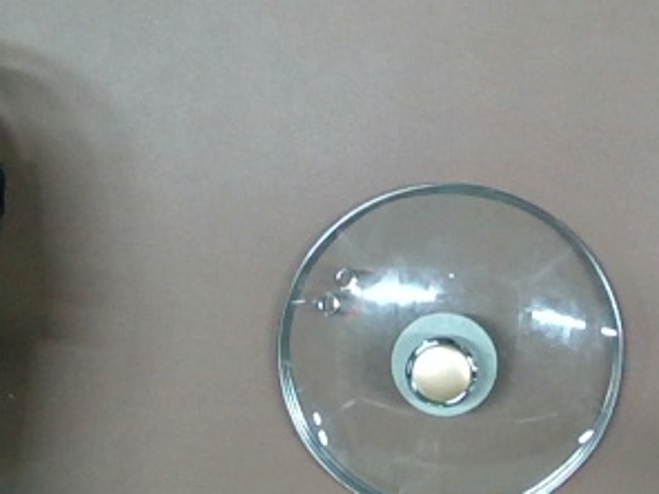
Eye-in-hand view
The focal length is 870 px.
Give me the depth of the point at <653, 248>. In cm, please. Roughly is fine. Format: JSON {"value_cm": 57}
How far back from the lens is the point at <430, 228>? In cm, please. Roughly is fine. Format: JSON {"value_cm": 60}
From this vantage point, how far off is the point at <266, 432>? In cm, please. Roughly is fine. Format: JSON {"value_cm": 63}
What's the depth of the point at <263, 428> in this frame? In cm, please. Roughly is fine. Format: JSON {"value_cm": 63}
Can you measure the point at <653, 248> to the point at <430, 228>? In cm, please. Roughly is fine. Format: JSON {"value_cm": 15}
